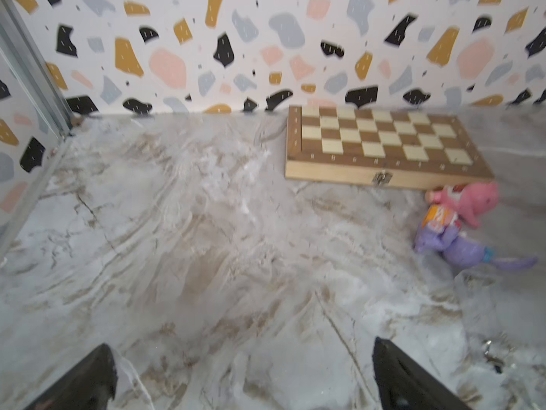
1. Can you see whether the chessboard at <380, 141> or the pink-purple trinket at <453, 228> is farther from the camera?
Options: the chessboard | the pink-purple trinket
the chessboard
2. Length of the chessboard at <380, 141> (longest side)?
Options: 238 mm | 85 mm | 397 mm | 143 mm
238 mm
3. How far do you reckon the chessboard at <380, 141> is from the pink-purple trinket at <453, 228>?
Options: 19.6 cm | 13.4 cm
13.4 cm
